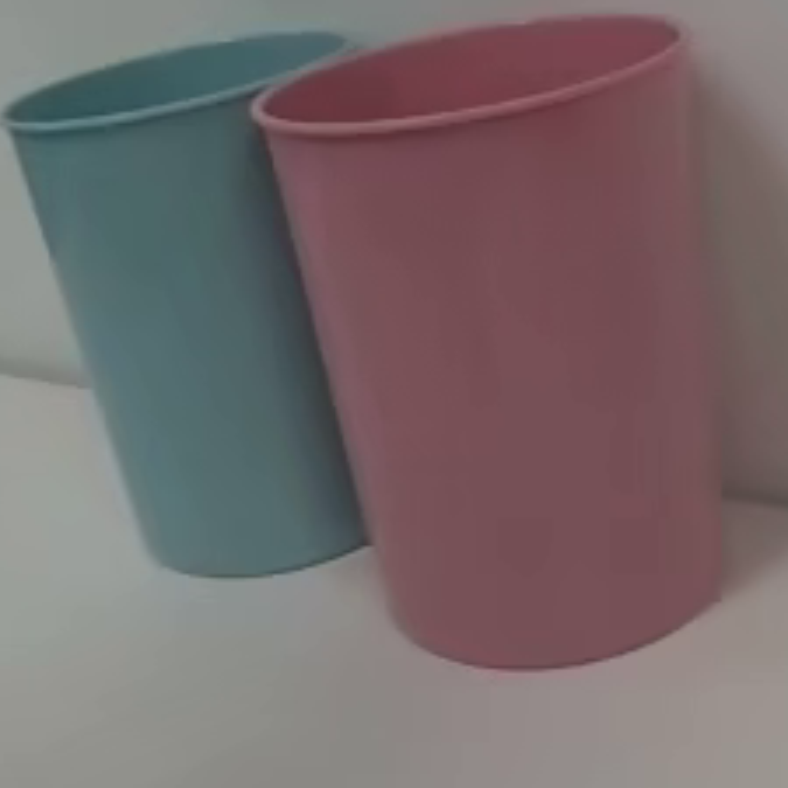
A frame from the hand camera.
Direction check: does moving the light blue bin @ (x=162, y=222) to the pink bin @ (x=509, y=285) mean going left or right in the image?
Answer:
right
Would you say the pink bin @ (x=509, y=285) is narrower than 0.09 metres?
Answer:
No.
